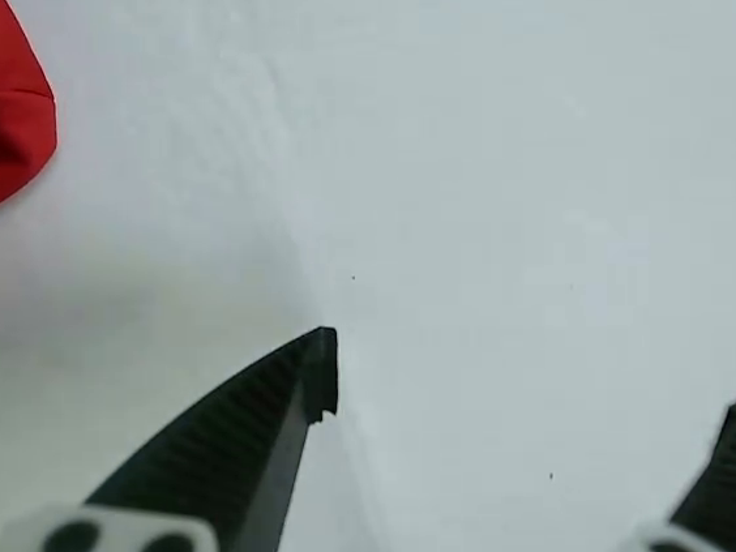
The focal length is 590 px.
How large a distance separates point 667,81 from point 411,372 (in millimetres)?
158

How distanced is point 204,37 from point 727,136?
0.215 meters

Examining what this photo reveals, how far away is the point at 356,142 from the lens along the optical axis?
0.751 feet

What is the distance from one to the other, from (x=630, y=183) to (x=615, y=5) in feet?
0.237

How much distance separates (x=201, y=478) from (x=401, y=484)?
0.519 ft

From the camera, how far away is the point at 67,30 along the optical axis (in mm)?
218

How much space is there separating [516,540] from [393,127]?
0.172 metres

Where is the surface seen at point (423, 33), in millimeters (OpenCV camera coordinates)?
(22, -96, 231)

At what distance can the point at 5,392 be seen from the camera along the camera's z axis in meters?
0.219

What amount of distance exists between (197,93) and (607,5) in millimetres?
167

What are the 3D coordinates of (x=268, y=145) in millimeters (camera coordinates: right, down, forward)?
(-38, -50, 226)

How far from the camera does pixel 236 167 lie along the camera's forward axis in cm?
22.5

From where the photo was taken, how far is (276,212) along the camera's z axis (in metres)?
0.227

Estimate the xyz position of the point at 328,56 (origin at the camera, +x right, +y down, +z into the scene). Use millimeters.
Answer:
(-15, -85, 227)

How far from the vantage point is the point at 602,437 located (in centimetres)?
24.0

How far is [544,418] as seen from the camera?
23.8 centimetres

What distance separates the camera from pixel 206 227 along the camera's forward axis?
22.4cm

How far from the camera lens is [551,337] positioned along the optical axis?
0.238m
